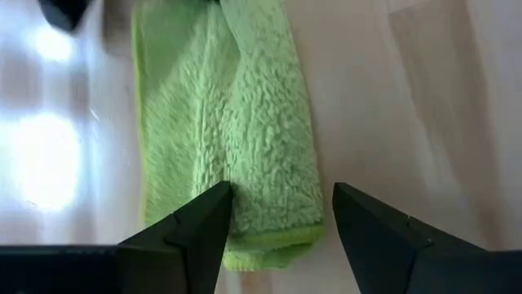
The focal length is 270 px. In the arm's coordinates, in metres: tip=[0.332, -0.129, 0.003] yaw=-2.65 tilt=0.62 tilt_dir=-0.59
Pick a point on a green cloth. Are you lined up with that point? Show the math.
Green cloth: pixel (223, 114)
Spot straight below the gripper: (287, 195)
Offset right in the picture ~ -0.028 m
Offset up in the picture ~ 0.037 m
Picture right, in the arm's axes = (cos(yaw), sin(yaw)) = (cos(-2.65), sin(-2.65)) = (-0.882, -0.472)
Picture up, in the arm's axes = (-sin(yaw), cos(yaw)) = (0.472, -0.882)
Move = offset right * picture right + offset up * picture up = -0.028 * (-0.882, -0.472) + 0.037 * (0.472, -0.882) = (0.042, -0.019) m
Goal = tip + move = (0.332, -0.129) + (0.042, -0.019) = (0.374, -0.148) m
Distance to move = sqrt(0.042**2 + (-0.019)**2) = 0.046 m
Lined up (within 0.02 m)? 0.046 >= 0.02, so no
